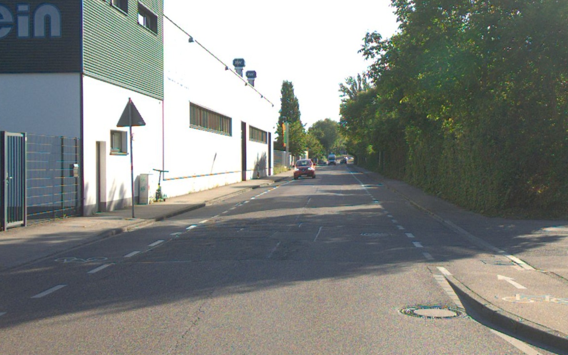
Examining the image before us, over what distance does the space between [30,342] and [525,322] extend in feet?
14.8

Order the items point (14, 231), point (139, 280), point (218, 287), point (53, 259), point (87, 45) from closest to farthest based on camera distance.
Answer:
point (218, 287), point (139, 280), point (53, 259), point (14, 231), point (87, 45)

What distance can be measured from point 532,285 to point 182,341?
507cm

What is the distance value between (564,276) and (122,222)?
13250 millimetres

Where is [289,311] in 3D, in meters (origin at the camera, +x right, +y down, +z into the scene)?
(0.06, 1.34, 8.41)

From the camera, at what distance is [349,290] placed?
9.73 meters

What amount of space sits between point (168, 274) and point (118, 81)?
15.3 m

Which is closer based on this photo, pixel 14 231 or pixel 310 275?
pixel 310 275

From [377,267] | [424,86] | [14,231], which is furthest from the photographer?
[424,86]

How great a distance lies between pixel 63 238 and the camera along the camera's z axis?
17064mm

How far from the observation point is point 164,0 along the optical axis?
32.4 meters

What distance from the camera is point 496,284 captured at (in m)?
10.2

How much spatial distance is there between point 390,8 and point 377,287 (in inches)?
707

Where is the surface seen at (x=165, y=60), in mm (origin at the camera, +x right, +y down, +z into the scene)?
(-4873, -4601, 32592)

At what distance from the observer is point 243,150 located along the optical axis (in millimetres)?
61283

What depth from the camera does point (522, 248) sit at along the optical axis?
15067mm

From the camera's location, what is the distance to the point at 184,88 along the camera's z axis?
36704mm

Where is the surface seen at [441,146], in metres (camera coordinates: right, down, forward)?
(7.41, -1.41, 37.06)

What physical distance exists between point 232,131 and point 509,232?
36099 mm

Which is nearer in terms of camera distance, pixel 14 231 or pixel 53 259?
pixel 53 259

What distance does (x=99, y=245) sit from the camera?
15883mm

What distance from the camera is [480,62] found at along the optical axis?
23642 millimetres

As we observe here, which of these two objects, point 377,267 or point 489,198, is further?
point 489,198
